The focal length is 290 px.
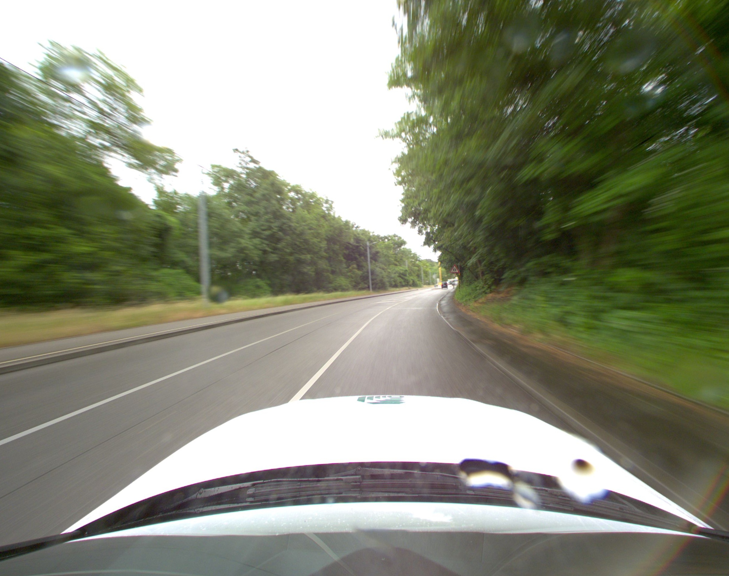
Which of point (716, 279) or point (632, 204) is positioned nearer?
point (716, 279)

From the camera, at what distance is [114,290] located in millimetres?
14507

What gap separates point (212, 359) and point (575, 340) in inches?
289

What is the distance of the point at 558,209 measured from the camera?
20.9 ft

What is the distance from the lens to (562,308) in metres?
6.21

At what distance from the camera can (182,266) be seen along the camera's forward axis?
23.9m

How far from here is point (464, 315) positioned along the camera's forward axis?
13114 mm

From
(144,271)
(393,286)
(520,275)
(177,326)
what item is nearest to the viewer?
(520,275)

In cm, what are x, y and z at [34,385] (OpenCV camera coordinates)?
(-540, 158, 499)

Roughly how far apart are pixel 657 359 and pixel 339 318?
11467mm

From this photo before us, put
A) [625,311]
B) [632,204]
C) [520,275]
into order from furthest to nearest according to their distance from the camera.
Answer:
[520,275], [632,204], [625,311]

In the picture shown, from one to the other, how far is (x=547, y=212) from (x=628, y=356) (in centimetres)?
395

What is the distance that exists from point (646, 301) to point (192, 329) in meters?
12.3

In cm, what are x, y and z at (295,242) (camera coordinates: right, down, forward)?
(-817, -534, 3481)

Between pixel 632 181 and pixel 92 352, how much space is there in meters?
11.2

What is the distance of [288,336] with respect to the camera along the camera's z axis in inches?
358

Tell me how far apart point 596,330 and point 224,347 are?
27.4ft

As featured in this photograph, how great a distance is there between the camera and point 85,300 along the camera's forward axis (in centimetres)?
1266

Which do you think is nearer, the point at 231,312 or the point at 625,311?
the point at 625,311

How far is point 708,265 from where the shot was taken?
4.74 metres

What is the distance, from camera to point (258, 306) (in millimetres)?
20697

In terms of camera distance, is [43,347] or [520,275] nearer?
[43,347]

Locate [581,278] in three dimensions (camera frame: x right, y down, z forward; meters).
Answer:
(4.96, -0.21, 6.36)
